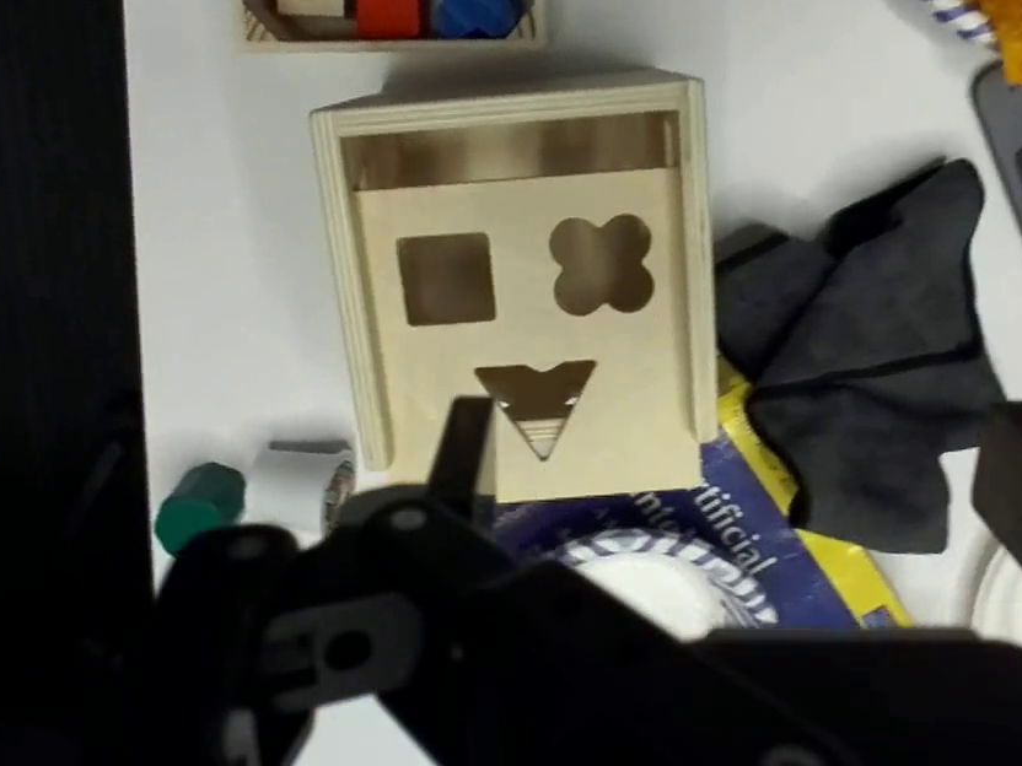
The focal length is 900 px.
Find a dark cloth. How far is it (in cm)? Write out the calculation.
Position in the image: (873, 348)
Edges: (845, 207), (878, 551)
Size in the image = sqrt((878 - 845)^2 + (551 - 207)^2) = 346 px
Actual size: about 17.4 cm
Distance = focal length * actual size / size in the image = 900 * 17.4 / 346 = 45.3 cm
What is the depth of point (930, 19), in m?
0.435
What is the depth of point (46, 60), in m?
1.134
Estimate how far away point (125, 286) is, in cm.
121.6
